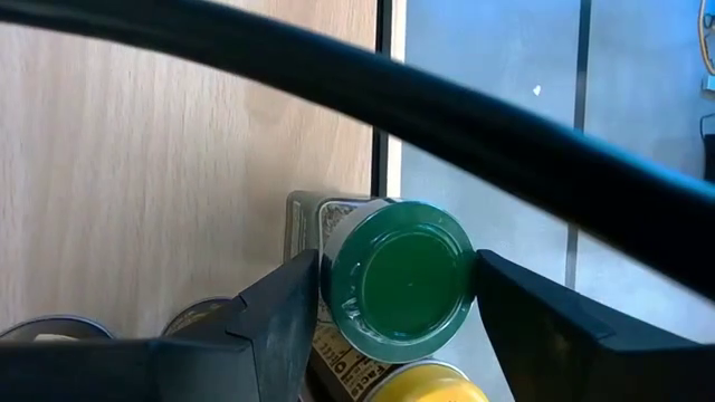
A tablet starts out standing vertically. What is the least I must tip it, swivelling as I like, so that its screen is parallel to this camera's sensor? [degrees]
64
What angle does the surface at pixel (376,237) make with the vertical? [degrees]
69
